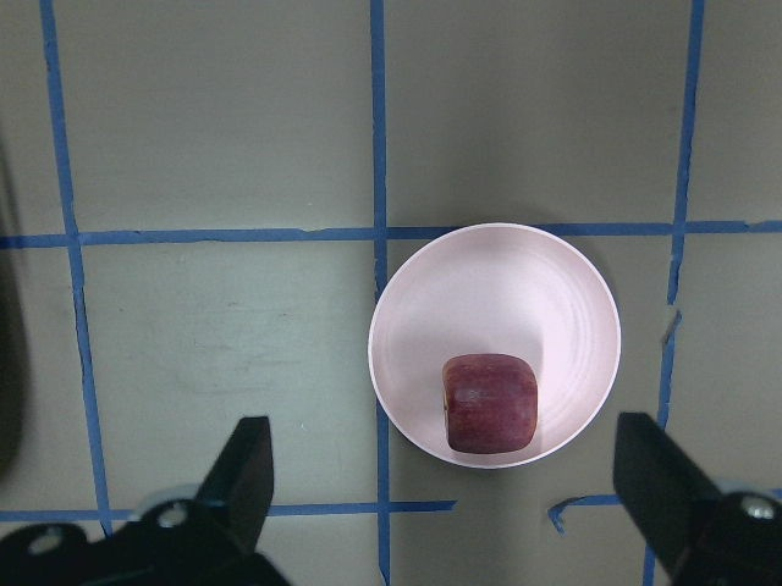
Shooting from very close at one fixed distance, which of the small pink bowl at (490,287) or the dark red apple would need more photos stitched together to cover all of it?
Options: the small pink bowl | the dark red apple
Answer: the small pink bowl
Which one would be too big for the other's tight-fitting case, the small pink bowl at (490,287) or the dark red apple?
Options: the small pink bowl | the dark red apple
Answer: the small pink bowl
